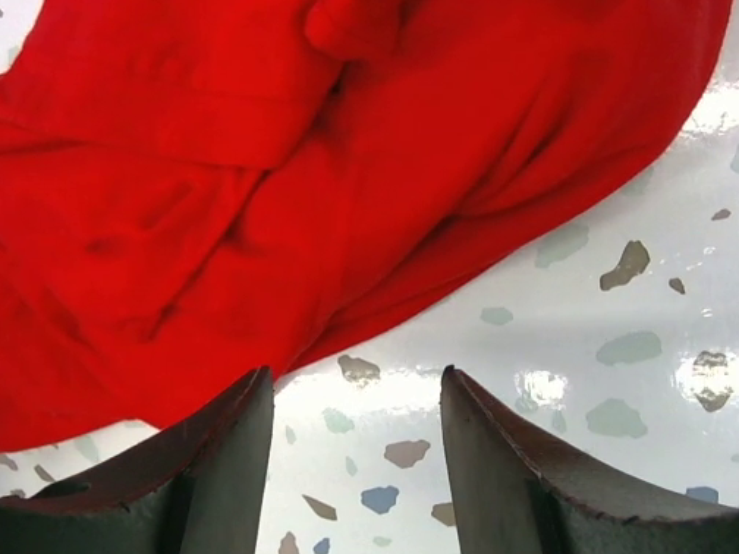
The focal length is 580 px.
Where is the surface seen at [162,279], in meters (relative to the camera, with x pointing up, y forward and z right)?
(-0.001, 0.216, -0.078)

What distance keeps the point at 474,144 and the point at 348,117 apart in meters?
0.045

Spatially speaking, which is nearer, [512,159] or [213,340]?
[512,159]

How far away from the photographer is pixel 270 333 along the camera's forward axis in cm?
21.7

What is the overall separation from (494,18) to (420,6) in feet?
0.073

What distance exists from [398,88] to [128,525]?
0.486ft

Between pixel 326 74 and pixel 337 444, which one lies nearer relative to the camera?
pixel 326 74

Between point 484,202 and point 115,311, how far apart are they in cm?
14.8

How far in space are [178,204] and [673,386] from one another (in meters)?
0.185

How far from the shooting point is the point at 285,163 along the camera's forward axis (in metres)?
0.197

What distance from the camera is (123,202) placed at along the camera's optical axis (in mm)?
212

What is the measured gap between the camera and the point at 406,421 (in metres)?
0.235

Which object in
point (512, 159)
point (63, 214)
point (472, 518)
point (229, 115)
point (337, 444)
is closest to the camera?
point (472, 518)

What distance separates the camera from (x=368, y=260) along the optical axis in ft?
0.625

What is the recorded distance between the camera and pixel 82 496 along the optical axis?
67 millimetres

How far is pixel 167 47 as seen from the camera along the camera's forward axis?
19.7cm

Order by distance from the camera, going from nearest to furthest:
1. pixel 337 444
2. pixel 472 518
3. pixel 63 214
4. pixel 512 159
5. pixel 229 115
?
pixel 472 518 < pixel 512 159 < pixel 229 115 < pixel 63 214 < pixel 337 444

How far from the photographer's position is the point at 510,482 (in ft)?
0.275

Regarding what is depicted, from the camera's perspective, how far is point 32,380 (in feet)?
0.906

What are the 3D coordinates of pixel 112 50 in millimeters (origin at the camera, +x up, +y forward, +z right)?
(77, 198, -87)

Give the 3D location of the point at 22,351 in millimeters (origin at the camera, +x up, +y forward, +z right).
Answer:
(-36, 276, -170)

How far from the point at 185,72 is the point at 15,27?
0.152m

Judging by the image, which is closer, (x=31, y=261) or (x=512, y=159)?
(x=512, y=159)
